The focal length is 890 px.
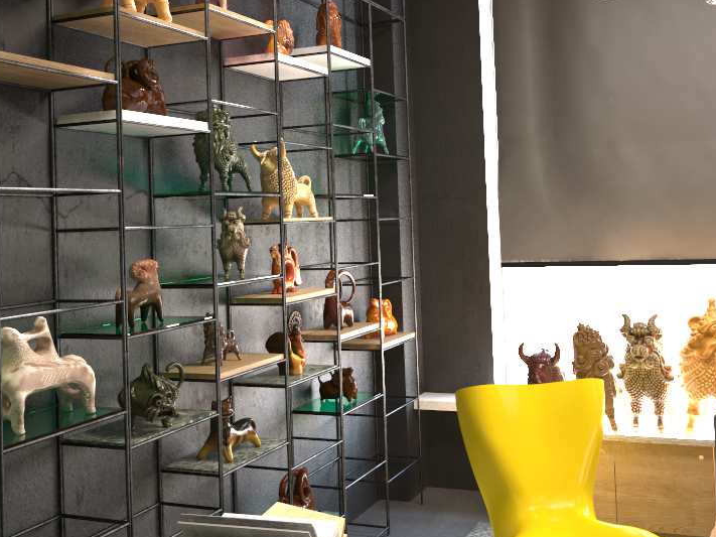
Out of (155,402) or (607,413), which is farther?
(607,413)

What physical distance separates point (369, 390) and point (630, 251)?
1.65 metres

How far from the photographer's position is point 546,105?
501 centimetres

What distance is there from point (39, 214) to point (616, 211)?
3153mm

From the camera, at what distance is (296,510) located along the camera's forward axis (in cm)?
320

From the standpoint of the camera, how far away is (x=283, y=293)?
3681mm

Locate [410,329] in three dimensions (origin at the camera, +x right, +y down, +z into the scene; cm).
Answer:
(31, 35, 523)

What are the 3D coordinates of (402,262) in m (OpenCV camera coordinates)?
(0.25, -0.04, 5.12)

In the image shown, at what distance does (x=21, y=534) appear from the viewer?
2769 mm

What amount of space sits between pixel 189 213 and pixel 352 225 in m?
1.54

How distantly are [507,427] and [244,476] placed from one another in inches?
44.8

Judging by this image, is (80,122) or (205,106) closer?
(80,122)

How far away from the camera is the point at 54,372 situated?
261 centimetres

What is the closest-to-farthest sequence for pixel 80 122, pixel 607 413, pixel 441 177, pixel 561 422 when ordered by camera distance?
pixel 80 122, pixel 561 422, pixel 607 413, pixel 441 177

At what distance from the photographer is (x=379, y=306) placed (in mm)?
4600

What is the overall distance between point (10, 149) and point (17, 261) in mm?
339

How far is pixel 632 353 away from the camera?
13.9 feet

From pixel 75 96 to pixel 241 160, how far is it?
2.43 feet

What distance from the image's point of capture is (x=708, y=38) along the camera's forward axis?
4.61 metres

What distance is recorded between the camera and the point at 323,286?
4617 mm

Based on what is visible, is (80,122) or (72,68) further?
(80,122)

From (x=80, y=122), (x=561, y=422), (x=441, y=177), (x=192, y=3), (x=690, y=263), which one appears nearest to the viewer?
(x=80, y=122)

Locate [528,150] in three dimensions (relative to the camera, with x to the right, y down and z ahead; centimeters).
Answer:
(98, -68, 505)
